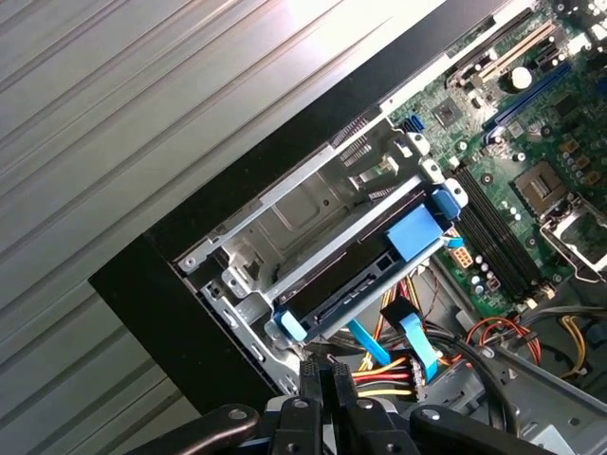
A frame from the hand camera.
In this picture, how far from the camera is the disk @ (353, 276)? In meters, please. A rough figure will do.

0.21 meters.

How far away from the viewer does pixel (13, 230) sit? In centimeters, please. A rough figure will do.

34 centimeters.

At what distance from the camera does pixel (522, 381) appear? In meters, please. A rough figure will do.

0.30 meters.

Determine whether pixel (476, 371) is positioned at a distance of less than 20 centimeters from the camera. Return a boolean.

False

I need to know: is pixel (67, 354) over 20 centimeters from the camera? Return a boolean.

True

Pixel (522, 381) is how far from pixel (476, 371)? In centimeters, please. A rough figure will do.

3 centimeters.

